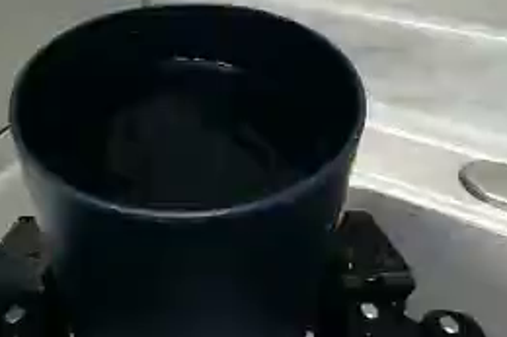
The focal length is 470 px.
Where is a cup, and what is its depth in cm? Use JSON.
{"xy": [190, 131], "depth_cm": 16.4}
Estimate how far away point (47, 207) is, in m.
0.092
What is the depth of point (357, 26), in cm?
45.4
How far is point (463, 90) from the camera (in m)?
0.429
